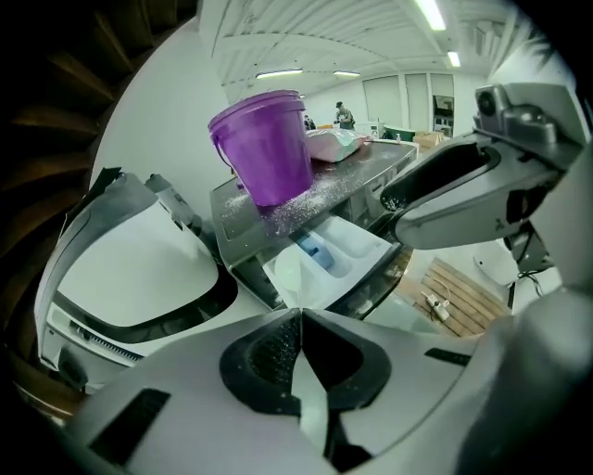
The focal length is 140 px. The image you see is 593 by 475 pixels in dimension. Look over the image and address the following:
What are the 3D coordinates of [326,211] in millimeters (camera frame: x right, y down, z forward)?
(41, -42, 198)

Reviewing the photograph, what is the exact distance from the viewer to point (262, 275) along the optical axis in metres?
0.212

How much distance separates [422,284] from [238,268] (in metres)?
1.155

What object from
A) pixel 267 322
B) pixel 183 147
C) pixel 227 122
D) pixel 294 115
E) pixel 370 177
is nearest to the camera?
pixel 267 322

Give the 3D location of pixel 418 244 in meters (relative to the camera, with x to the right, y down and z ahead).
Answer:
(0.072, 0.003, 0.069)

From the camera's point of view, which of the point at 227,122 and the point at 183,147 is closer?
the point at 227,122

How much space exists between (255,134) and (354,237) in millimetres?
207

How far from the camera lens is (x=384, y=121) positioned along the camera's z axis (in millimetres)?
3472

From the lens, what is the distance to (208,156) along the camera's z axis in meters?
1.115

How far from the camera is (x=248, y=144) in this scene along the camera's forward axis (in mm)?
169

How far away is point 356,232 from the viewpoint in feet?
0.704

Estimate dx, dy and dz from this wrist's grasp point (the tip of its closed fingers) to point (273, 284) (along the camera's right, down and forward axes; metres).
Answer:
(-0.042, 0.009, 0.079)

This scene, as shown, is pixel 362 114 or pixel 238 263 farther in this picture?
pixel 362 114

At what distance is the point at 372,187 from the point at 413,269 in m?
1.025

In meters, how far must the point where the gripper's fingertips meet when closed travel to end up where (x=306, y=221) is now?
0.110

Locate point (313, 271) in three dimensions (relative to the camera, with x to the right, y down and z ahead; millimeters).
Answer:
(22, 46, 201)

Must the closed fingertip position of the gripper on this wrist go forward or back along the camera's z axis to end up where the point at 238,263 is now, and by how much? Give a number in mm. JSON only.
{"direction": "forward", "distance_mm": 62}

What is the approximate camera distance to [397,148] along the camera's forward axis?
0.321m

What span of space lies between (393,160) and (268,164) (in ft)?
0.921

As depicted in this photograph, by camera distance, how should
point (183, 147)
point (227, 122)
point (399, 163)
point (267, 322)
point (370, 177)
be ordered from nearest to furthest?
point (267, 322)
point (227, 122)
point (370, 177)
point (399, 163)
point (183, 147)

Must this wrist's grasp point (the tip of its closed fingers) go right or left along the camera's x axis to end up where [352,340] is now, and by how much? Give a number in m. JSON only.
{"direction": "right", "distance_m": 0.019}

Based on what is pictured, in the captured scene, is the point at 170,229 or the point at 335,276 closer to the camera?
the point at 335,276

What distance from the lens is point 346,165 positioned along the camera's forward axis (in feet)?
0.984

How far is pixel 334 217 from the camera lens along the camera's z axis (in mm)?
248

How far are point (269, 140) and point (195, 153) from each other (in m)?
1.427

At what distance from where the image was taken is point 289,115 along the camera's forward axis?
0.159 meters

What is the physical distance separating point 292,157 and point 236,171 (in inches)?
3.83
